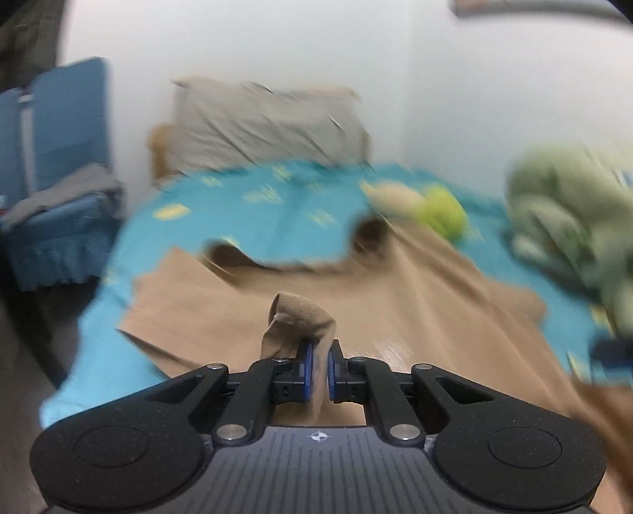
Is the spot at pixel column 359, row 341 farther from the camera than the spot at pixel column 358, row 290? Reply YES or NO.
NO
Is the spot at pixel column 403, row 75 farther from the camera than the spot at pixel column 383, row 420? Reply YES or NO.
YES
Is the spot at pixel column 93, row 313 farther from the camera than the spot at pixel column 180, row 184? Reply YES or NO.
NO
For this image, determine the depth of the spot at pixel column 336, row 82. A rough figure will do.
1012 mm
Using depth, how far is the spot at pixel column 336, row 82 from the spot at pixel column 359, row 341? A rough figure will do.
1128 mm
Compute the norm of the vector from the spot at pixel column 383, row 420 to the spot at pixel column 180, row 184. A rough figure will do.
710 mm
